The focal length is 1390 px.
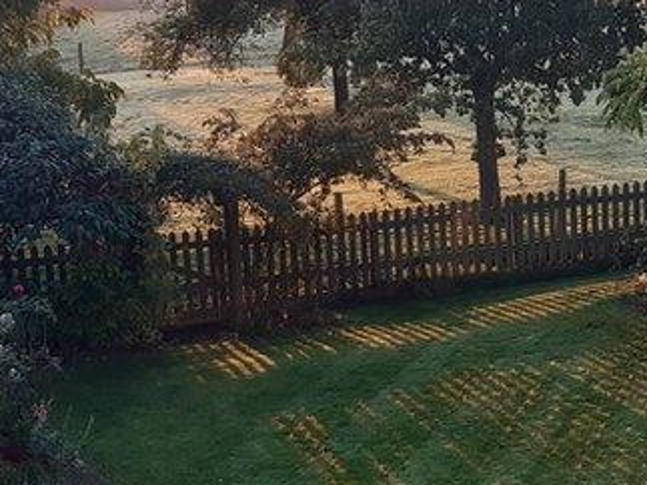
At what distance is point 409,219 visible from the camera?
14690 mm

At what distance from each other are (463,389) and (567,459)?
6.04 ft

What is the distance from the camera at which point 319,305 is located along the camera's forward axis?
14370 mm

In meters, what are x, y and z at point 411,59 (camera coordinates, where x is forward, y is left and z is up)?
(17.52, -1.12, 2.32)

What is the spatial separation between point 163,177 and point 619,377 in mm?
4439

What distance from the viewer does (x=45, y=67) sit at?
1668cm

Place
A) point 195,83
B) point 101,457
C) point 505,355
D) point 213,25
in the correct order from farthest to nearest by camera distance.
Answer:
point 195,83
point 213,25
point 505,355
point 101,457

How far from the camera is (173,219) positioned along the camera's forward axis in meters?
13.9

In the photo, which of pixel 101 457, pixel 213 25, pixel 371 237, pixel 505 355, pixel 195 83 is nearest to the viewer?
pixel 101 457

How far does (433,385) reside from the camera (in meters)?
11.6

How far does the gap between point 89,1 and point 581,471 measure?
66.7 meters

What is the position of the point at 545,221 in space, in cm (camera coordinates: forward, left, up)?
(1537, -248, 23)

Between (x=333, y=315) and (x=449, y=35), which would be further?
(x=449, y=35)

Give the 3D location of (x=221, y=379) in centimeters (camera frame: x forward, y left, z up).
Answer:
(1231, 88, -120)

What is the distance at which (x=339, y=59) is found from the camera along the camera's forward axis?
1895cm

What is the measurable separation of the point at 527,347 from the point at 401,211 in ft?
9.23

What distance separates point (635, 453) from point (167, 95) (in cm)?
2674

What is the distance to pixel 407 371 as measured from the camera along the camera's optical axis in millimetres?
12062

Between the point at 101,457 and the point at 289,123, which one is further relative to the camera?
the point at 289,123

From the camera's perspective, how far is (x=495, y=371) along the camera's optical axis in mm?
11847

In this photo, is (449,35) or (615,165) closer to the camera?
(449,35)

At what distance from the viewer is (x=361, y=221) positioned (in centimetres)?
1445

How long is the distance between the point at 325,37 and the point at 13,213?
8387 millimetres
